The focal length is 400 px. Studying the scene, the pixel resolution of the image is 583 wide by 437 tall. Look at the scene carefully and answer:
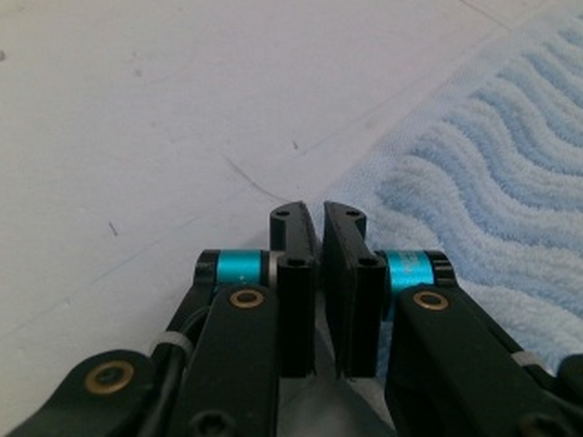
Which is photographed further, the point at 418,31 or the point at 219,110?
the point at 418,31

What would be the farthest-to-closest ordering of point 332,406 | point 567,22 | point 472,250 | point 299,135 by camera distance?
point 567,22
point 299,135
point 472,250
point 332,406

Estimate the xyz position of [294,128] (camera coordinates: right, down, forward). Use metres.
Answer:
(0.001, -0.033, 0.144)

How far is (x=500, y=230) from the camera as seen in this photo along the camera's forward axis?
0.13 meters

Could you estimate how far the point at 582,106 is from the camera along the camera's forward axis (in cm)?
15.8

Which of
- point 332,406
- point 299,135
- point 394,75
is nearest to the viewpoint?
point 332,406

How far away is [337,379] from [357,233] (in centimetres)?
3.4

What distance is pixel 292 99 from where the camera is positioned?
0.500 ft

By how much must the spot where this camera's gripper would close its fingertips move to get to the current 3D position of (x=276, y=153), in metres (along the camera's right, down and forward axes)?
(-0.010, -0.030, 0.024)

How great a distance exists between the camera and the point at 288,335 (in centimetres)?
7.8

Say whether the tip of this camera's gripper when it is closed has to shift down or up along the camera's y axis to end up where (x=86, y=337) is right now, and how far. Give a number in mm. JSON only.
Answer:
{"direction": "down", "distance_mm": 24}

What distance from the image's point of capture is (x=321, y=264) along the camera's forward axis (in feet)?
0.32

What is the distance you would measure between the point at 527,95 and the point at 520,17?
0.06 meters

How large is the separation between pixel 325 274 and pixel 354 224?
0.045 feet

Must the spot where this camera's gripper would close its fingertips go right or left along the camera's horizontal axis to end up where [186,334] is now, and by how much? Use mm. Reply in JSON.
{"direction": "left", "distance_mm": 23}

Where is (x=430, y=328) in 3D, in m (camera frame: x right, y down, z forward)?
(0.022, 0.018, 0.064)

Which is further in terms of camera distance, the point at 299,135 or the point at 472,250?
the point at 299,135

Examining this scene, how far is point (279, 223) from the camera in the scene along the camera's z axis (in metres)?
0.09

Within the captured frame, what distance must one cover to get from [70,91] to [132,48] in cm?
3.3

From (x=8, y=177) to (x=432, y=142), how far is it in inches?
5.74

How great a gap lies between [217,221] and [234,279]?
0.143 ft

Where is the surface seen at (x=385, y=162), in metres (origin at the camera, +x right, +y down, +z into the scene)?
(0.032, -0.019, 0.138)

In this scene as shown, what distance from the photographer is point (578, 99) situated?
160 millimetres

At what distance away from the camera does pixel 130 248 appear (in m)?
0.12

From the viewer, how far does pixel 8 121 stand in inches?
5.47

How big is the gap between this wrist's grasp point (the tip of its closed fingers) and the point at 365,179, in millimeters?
35

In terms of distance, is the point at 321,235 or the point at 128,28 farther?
the point at 128,28
